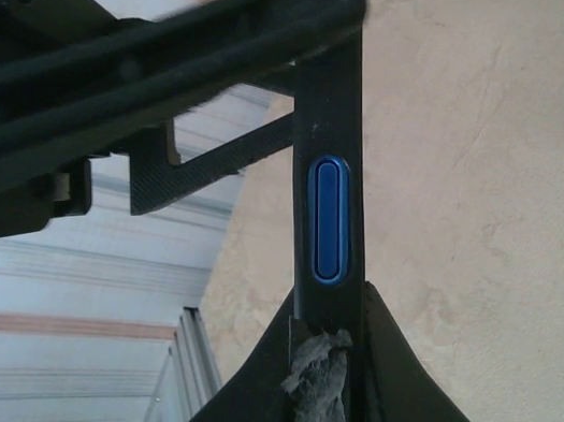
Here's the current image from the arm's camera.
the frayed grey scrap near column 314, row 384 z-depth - 6.5 centimeters.
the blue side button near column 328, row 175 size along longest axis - 2.2 centimeters.
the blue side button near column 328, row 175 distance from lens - 7.4 centimeters.
